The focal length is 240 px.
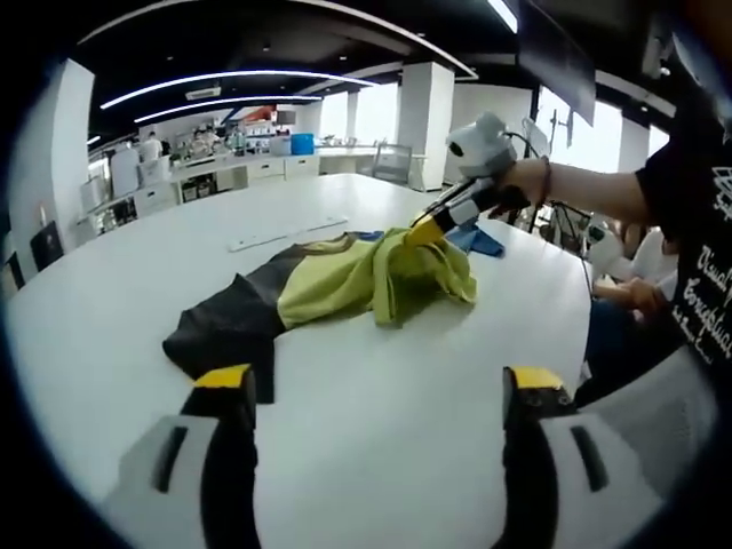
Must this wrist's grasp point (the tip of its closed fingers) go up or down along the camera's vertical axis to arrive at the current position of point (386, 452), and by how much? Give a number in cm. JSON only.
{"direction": "down", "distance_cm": 10.0}

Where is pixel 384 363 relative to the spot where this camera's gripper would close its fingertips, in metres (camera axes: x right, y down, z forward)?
(0.012, 0.049, 0.115)

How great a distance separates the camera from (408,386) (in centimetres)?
21.6

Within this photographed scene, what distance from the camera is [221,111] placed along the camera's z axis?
14.662ft

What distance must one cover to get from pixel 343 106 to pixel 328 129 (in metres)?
0.811

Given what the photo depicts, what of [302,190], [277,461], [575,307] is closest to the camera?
[277,461]

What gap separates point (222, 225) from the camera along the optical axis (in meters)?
0.529

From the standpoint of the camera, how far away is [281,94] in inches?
210.32

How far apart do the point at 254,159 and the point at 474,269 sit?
2.574 metres

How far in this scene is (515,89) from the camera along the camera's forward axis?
3243mm

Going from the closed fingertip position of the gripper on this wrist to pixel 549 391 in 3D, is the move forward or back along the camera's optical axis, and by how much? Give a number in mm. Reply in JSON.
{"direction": "back", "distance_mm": 52}

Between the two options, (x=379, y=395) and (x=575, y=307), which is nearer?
(x=379, y=395)

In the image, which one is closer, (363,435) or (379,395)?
(363,435)

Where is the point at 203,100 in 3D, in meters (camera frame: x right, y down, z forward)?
(-4.572, -4.444, 3.922)

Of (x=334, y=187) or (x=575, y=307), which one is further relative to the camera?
(x=334, y=187)

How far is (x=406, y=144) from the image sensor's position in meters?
4.272

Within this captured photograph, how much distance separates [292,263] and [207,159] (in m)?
4.959

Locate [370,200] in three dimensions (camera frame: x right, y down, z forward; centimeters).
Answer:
(-2.0, -21.9, 76.4)

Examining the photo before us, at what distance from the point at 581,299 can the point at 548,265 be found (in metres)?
0.131

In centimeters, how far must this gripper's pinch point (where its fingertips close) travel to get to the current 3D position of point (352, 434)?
10.2

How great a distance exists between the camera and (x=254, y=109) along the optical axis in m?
4.969

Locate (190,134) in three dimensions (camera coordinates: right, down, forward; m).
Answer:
(-4.705, -3.394, 4.029)

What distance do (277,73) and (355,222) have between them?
18.725 feet

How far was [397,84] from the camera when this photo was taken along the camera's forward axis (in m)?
4.550

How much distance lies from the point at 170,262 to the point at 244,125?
20.592 feet

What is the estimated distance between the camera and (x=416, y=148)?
13.551 feet

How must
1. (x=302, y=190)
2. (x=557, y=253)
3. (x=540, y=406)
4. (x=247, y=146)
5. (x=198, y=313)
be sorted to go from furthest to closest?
(x=247, y=146) > (x=302, y=190) > (x=557, y=253) > (x=198, y=313) > (x=540, y=406)
